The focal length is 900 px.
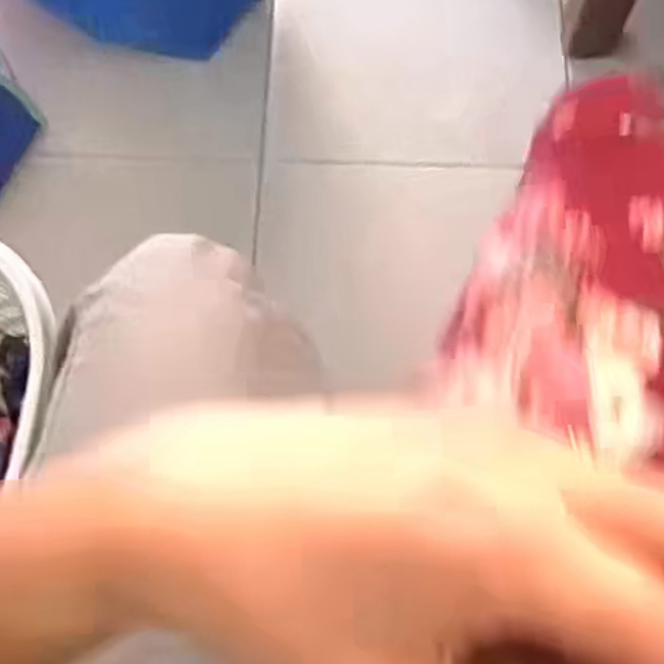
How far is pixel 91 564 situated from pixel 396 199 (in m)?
0.954

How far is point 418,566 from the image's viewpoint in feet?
0.634

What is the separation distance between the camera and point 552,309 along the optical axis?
38.1 centimetres

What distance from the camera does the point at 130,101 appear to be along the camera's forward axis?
113.6 centimetres

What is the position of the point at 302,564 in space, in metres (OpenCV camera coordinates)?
(-0.006, 0.048, 0.196)

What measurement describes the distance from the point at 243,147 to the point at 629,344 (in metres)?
0.796

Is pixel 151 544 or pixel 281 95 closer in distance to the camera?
pixel 151 544

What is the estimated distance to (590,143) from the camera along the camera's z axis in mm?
506

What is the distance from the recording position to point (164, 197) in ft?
3.646

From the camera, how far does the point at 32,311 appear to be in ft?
2.128

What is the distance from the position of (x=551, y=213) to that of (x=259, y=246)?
69.7 cm

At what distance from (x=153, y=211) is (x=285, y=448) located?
943 millimetres

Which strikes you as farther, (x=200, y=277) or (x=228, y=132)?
(x=228, y=132)

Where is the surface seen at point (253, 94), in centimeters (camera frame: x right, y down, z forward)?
(-10.2, -31.0, 114.6)

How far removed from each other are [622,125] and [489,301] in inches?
6.64

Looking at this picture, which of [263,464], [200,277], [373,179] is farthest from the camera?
[373,179]

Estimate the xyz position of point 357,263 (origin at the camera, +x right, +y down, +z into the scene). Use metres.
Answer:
(0.032, -0.089, 1.131)

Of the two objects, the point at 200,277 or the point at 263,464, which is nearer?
the point at 263,464

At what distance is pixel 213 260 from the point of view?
56.7 centimetres

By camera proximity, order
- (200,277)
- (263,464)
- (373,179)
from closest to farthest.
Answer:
(263,464) < (200,277) < (373,179)

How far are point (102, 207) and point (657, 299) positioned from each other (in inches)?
31.83

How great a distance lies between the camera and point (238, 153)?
3.708 ft

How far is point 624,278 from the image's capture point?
1.469ft
